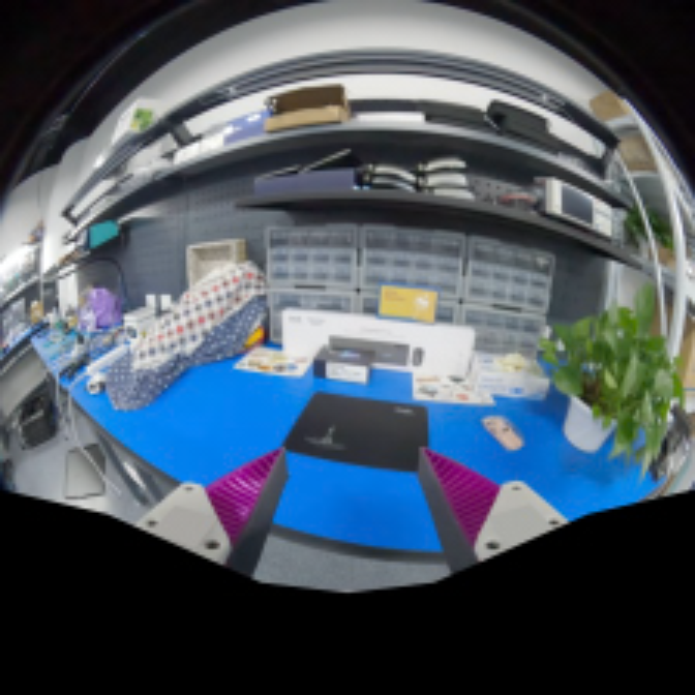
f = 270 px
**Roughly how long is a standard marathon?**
About 42.2 kilometres

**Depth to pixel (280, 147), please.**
It's roughly 0.677 m from the lens.

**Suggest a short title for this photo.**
Gripper at a Busy Workbench

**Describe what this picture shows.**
A fisheye view of a cluttered workbench with a blue top, where a gripper with purple ridged fingers faces a flat black object, with boxes, clear drawers, checked cloth, a leafy plant and dark shelves around it.

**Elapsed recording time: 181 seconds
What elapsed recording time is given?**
181 seconds

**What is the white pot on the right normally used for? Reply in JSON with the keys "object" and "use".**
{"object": "white pot", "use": "holding a growing plant"}

